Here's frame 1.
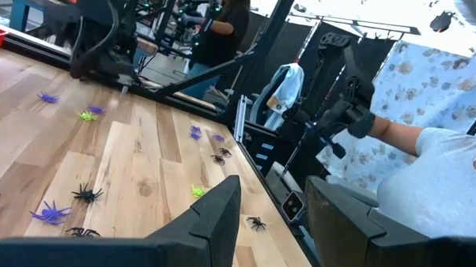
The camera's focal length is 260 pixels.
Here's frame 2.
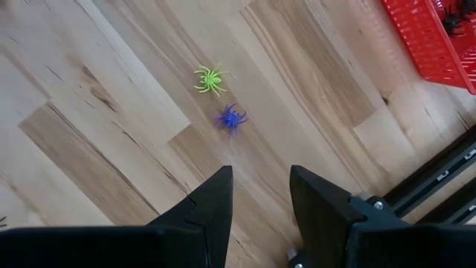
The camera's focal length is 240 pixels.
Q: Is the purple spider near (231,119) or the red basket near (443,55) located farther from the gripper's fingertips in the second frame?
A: the red basket
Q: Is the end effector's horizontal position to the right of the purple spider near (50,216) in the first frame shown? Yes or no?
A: yes
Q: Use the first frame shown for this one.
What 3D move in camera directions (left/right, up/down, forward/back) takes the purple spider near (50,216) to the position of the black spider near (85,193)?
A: right by 0.5 cm; up by 1.4 cm; forward by 4.7 cm
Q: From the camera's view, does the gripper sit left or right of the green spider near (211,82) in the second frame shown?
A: right
